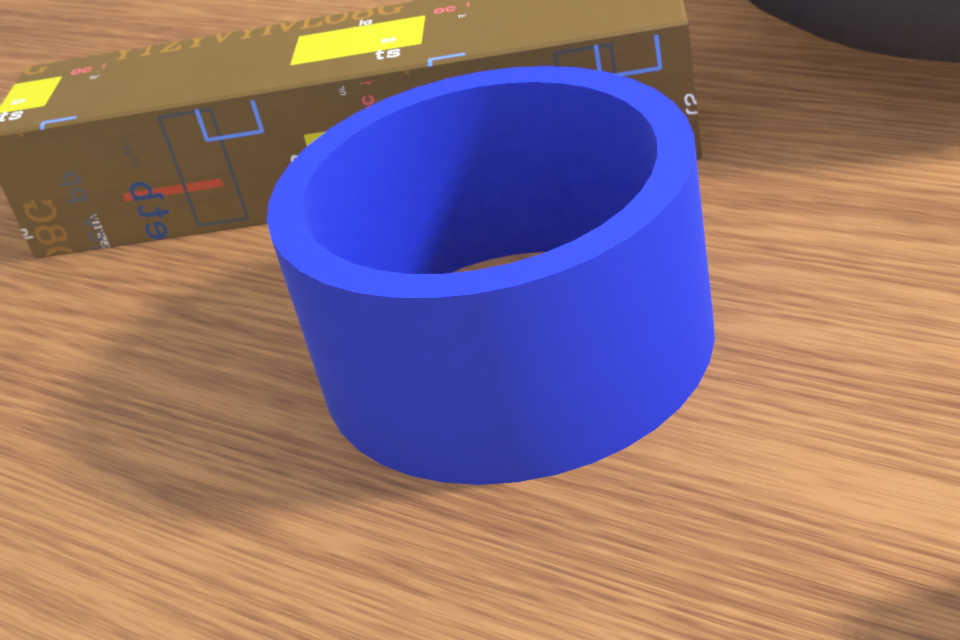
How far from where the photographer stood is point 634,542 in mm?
257

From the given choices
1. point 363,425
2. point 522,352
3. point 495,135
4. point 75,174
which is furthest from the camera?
point 75,174

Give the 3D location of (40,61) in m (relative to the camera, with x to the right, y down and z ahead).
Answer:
(-0.165, -0.097, 0.509)

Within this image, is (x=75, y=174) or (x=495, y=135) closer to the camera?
(x=495, y=135)

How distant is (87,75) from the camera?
1.260 feet

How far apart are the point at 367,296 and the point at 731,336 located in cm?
9.0

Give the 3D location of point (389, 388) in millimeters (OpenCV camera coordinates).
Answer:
(-18, 14, 269)

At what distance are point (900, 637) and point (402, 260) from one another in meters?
0.153

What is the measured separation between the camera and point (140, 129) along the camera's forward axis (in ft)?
1.187

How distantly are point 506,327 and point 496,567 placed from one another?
46 millimetres

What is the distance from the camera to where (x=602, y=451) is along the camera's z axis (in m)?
0.276

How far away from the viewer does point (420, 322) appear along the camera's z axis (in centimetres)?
25.5

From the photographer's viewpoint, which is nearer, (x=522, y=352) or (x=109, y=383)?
(x=522, y=352)

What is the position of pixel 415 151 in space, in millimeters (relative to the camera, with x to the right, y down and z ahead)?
(-15, -40, 321)

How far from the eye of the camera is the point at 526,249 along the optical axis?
342 mm

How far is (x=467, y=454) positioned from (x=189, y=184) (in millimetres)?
141

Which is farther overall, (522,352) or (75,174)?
(75,174)

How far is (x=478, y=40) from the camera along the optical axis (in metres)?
0.353

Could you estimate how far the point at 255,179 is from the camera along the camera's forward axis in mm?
370

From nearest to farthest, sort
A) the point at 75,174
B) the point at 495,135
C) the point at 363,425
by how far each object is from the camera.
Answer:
1. the point at 363,425
2. the point at 495,135
3. the point at 75,174

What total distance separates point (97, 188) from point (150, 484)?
0.109 metres

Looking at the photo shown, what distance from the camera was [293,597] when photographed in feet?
0.861

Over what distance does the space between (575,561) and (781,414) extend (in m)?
0.056
